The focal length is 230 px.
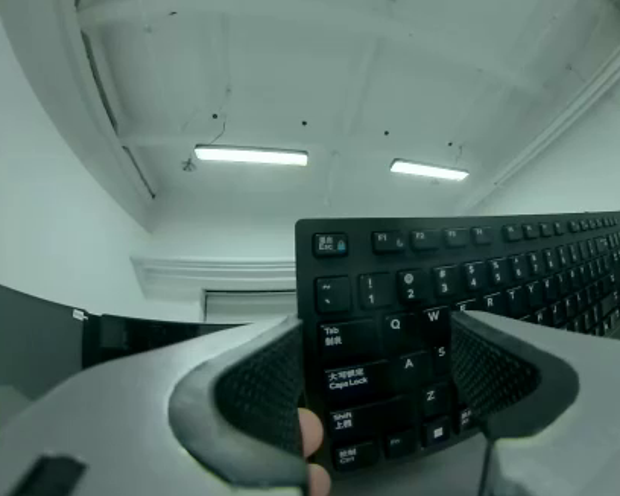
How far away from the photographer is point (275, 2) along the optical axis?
130.6cm

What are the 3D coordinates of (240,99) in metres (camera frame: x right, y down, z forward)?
(-0.860, -1.606, 2.292)

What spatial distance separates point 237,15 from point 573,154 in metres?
4.121

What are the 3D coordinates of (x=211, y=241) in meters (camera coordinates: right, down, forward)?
(-1.476, -0.074, 3.516)

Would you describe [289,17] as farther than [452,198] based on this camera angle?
No

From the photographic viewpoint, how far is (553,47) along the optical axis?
3.214 ft

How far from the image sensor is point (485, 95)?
1862 mm

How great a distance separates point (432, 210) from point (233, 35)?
427.7 centimetres

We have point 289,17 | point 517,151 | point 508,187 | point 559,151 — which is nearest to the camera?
point 289,17

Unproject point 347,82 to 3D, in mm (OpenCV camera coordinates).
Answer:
(319, -1763, 2053)

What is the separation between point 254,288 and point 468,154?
3938 millimetres

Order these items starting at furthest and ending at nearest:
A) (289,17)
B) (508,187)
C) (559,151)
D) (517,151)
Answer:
(508,187) > (517,151) > (559,151) > (289,17)

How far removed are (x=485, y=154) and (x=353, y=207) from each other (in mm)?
2495

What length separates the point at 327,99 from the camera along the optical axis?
2266 mm

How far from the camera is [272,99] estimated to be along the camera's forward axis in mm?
2295

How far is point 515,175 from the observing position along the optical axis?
246.6cm

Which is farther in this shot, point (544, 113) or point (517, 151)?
point (517, 151)

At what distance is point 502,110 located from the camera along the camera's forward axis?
1998mm

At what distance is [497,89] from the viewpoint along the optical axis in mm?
1734

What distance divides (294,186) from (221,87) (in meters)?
1.830

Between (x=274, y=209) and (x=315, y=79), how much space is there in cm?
207.6

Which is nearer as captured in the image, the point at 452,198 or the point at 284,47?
the point at 284,47

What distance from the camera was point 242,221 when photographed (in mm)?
3613
